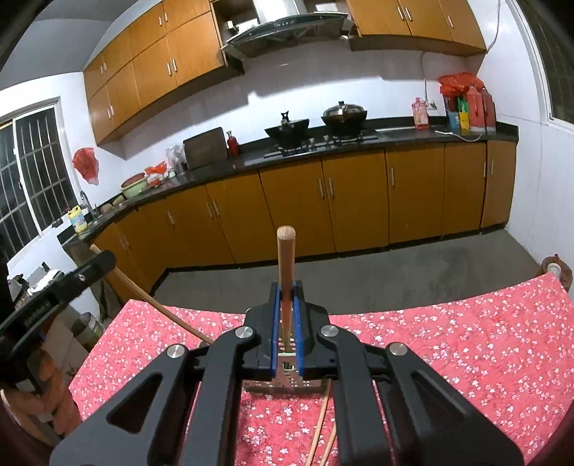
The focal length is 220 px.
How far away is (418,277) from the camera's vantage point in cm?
114.5

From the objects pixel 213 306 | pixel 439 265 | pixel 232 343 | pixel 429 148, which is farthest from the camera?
pixel 213 306

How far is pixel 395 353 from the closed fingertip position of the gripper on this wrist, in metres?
0.08

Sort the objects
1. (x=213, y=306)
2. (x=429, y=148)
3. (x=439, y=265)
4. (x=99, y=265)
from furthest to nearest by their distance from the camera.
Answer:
(x=213, y=306) → (x=439, y=265) → (x=429, y=148) → (x=99, y=265)

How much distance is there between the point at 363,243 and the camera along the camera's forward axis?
4.657 ft

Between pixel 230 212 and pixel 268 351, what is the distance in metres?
1.42

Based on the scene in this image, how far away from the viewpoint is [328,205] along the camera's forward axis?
131.6cm

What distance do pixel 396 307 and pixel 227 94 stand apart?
1.94 meters

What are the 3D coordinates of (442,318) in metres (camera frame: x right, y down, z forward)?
(0.277, 0.152, 0.300)

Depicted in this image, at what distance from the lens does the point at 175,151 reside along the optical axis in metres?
1.72

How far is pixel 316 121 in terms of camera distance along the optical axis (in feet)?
5.11

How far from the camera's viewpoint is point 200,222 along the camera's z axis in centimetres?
150.8

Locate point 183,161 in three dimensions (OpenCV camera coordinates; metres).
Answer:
(-0.952, -0.658, 1.806)

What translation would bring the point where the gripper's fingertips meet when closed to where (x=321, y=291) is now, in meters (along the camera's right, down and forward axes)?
(0.206, 0.315, 1.159)

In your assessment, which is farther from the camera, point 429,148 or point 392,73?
point 392,73

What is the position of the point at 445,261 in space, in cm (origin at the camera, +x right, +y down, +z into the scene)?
(103.9, 18.8, 116.7)

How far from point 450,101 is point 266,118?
4.987ft

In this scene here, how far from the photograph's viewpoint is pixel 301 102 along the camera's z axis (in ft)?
4.92

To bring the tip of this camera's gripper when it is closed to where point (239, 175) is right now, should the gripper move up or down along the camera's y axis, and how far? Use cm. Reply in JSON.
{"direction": "up", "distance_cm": 38.3}

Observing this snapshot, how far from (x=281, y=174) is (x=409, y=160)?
0.76 metres

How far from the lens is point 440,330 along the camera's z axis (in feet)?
0.92

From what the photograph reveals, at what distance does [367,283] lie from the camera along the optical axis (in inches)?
49.07

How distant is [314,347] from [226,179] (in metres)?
1.35

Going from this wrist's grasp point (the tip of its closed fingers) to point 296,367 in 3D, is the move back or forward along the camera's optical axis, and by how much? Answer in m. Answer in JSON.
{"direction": "forward", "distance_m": 0.084}

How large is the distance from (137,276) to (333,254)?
1546 millimetres

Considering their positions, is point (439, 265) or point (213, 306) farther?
point (213, 306)
